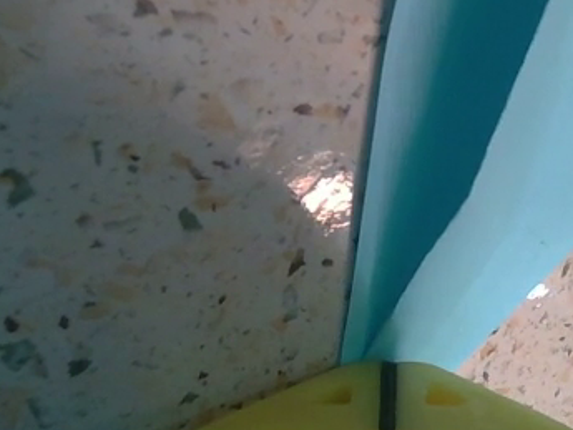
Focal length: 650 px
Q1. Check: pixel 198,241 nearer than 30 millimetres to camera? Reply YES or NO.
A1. NO

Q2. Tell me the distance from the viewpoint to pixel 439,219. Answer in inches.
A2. ~3.5 inches

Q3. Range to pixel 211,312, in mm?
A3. ~78 millimetres

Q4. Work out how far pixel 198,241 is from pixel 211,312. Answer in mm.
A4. ~10 millimetres

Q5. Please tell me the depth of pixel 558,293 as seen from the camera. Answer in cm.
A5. ~10.9 centimetres

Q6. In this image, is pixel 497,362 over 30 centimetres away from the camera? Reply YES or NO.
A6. NO

